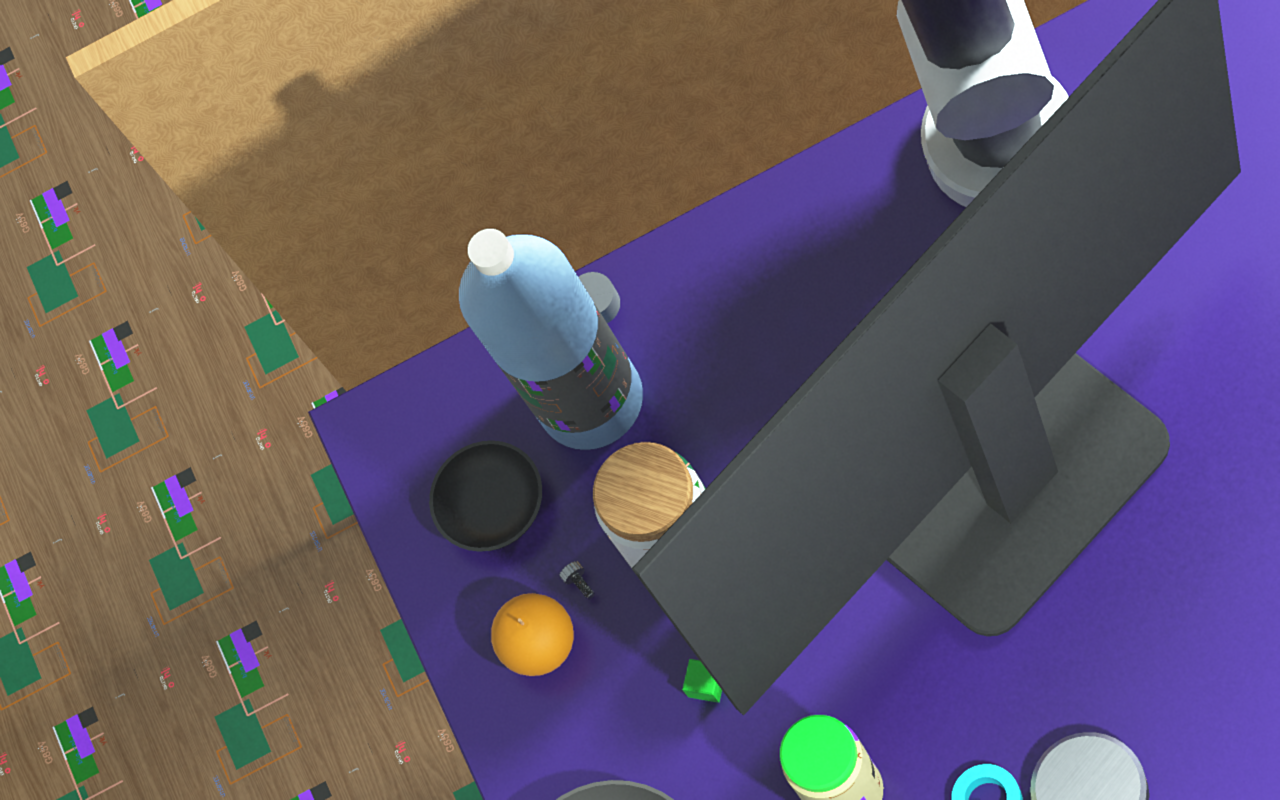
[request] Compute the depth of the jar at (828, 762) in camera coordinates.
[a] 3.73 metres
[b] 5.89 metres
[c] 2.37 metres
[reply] [c] 2.37 metres
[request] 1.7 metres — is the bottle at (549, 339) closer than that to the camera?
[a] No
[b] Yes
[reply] [a] No
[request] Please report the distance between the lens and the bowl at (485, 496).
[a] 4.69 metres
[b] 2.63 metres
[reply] [b] 2.63 metres
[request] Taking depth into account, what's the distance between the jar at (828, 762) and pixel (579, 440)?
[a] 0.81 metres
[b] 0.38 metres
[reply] [b] 0.38 metres
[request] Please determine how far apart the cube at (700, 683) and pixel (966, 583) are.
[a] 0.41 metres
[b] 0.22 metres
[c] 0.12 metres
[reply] [b] 0.22 metres
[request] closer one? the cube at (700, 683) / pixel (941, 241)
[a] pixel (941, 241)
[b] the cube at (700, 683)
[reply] [a] pixel (941, 241)
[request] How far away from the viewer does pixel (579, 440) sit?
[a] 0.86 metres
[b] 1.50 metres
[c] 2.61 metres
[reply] [c] 2.61 metres
